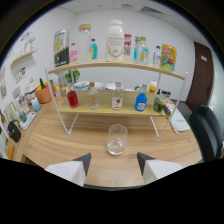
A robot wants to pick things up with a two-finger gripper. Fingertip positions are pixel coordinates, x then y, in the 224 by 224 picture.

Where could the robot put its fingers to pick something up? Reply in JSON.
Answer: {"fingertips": [[105, 135], [129, 138]]}

